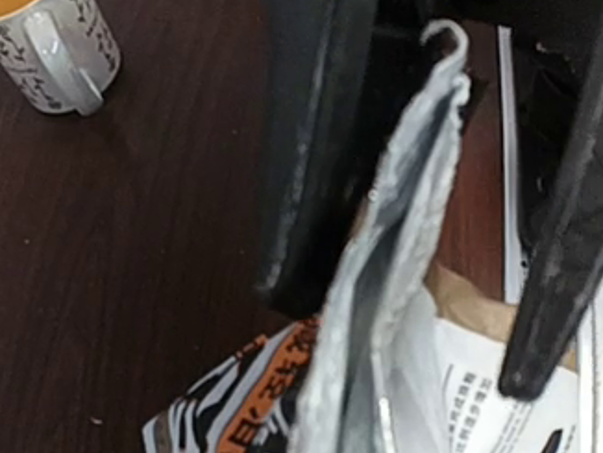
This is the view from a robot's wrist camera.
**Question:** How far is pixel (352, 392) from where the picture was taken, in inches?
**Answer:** Around 3.2 in.

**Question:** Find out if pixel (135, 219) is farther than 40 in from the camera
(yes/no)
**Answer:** No.

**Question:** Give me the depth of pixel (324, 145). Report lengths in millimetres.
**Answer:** 78 mm or so.

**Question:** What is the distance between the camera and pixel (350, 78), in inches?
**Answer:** It's about 3.2 in away.

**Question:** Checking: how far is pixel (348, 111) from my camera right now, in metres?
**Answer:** Somewhere near 0.082 m.

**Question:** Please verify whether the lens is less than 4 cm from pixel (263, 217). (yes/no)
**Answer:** No.

